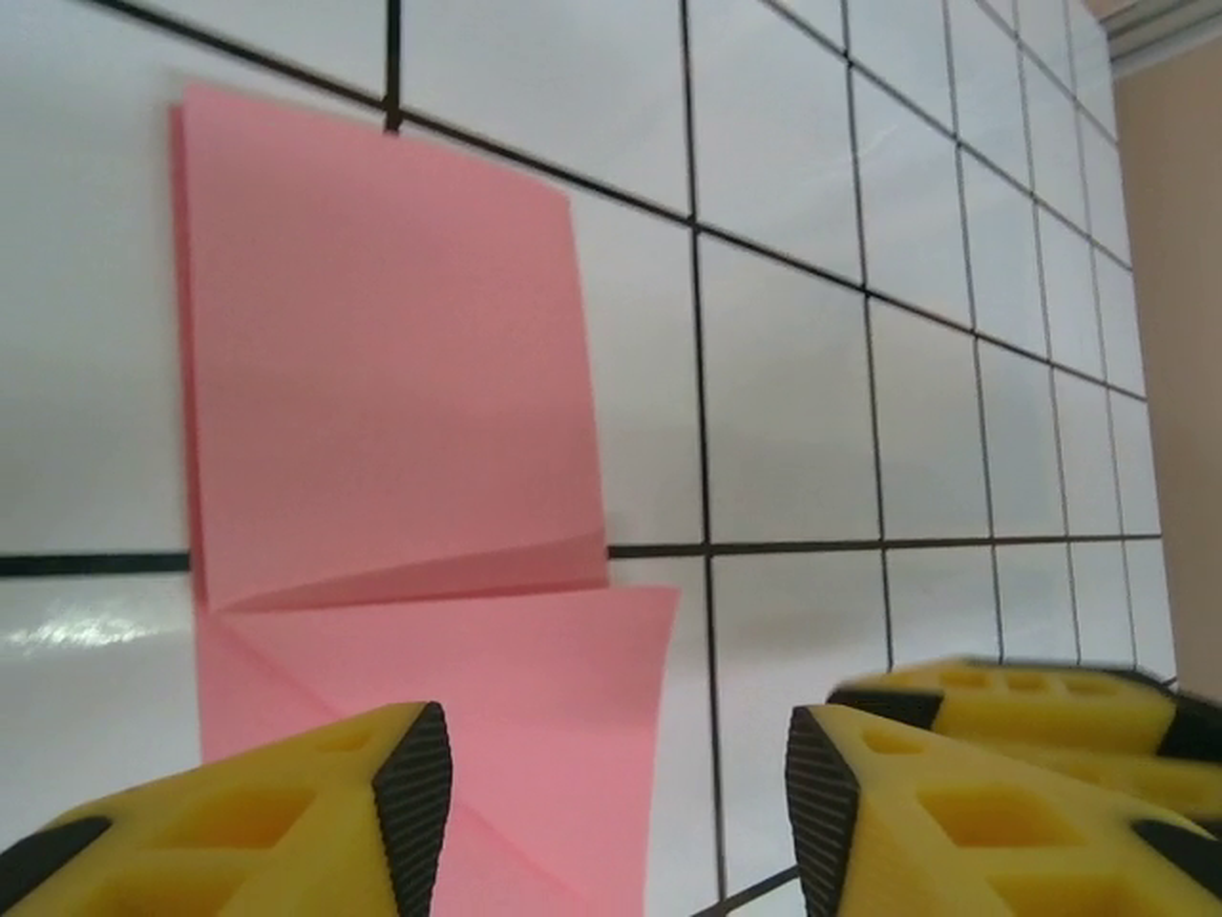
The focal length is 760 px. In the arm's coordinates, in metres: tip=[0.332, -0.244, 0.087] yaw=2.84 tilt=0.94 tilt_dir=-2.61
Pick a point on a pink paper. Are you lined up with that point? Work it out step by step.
Pink paper: pixel (392, 402)
Going straight down, the gripper lands at: (354, 685)
Gap right in the picture ≈ 0.005 m
Gap up in the picture ≈ 0.058 m
Picture right, in the arm's axes = (cos(yaw), sin(yaw)) = (cos(2.84), sin(2.84)) = (-0.955, 0.297)
Picture up, in the arm's axes = (-sin(yaw), cos(yaw)) = (-0.297, -0.955)
Move = gap right × picture right + gap up × picture up = 0.005 × (-0.955, 0.297) + 0.058 × (-0.297, -0.955) = (-0.022, -0.054) m
Goal = tip + move = (0.332, -0.244) + (-0.022, -0.054) = (0.310, -0.298) m
Distance to move = √((-0.022)² + (-0.054)²) = 0.058 m
Lined up (within 0.02 m)? 0.058 ≥ 0.02, so no
